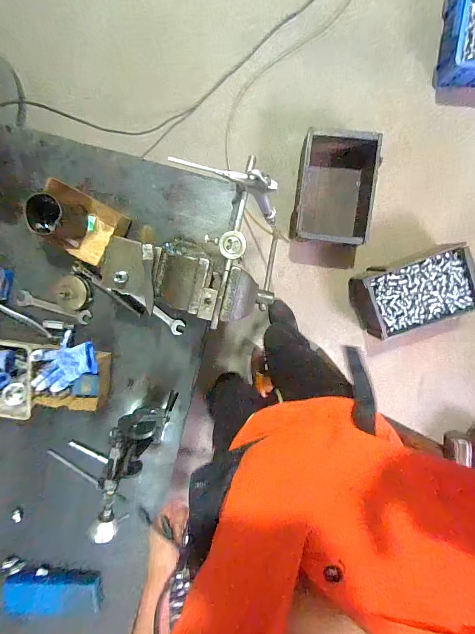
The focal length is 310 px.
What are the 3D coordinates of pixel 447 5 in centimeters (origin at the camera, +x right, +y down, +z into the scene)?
(68.7, -102.0, 100.6)

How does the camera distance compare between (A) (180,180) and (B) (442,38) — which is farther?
(B) (442,38)

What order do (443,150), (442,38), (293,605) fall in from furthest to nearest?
(443,150), (442,38), (293,605)

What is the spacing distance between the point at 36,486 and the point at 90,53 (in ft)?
5.224

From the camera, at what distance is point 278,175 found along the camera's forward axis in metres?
1.227

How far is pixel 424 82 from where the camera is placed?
1.122 metres

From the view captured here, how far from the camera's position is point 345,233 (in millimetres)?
1179

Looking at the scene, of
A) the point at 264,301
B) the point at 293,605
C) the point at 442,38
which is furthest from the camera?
the point at 442,38

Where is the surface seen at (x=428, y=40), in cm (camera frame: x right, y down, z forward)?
(66.0, -95.8, 106.7)

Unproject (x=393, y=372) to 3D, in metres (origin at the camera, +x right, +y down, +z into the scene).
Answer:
(0.617, 0.216, 1.249)

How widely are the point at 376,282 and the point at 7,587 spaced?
138.5cm

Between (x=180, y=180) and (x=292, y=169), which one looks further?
(x=292, y=169)

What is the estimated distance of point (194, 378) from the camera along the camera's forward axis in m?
0.722

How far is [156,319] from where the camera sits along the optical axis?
27.11 inches

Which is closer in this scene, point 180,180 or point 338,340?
point 180,180

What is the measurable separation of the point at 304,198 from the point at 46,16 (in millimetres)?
1215

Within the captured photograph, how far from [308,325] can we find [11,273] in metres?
0.996

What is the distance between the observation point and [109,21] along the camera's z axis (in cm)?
121.3

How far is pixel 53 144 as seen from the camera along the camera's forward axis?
652 mm

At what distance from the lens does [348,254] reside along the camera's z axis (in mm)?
1191

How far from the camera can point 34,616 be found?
2.898 ft

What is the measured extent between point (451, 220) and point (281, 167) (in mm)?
763

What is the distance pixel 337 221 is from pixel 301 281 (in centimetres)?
25.9
